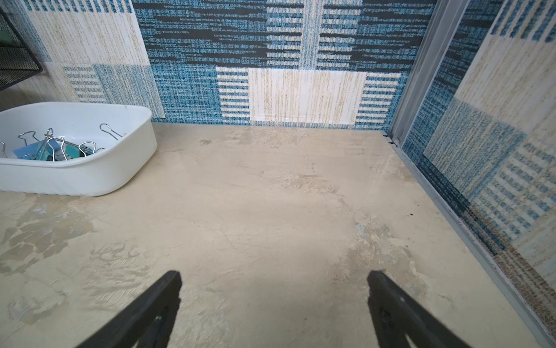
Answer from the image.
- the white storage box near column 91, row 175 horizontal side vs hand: left
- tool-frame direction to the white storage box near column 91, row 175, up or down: down
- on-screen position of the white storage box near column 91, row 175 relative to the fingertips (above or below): above
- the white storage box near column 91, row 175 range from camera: 25.1 cm
